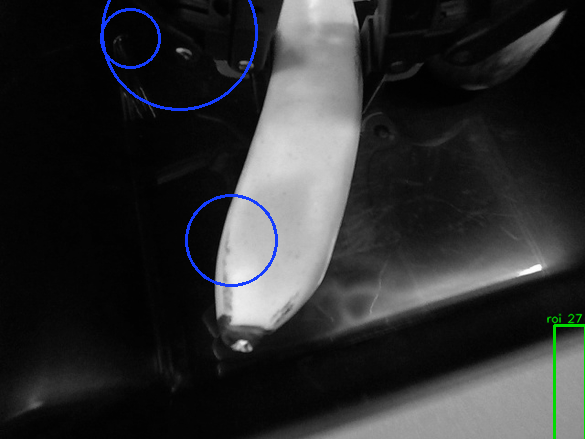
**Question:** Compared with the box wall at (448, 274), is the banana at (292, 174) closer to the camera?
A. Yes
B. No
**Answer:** A

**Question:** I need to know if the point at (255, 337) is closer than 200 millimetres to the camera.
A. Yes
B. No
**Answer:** A

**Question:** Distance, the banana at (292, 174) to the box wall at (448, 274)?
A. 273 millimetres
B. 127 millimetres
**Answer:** B

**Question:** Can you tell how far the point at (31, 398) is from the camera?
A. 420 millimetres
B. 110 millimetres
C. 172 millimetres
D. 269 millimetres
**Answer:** B

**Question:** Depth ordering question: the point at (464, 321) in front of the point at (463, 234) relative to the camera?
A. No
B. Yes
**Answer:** B

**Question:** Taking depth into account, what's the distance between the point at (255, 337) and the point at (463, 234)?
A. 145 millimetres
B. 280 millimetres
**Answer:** A

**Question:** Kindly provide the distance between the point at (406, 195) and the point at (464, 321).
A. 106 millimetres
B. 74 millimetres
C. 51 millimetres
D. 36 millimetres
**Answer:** B

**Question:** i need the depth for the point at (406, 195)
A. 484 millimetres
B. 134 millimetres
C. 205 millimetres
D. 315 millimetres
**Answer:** C

